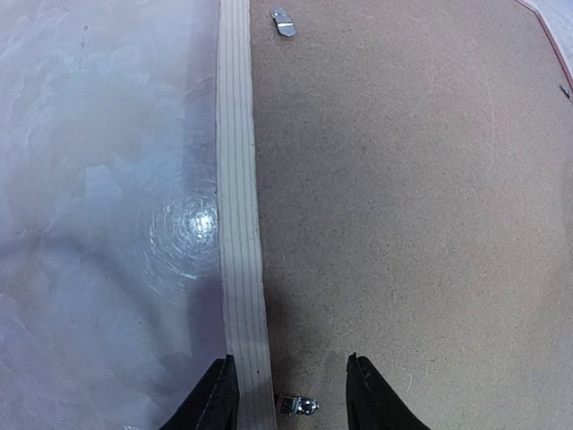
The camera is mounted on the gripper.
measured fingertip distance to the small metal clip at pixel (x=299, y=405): 2.6 centimeters
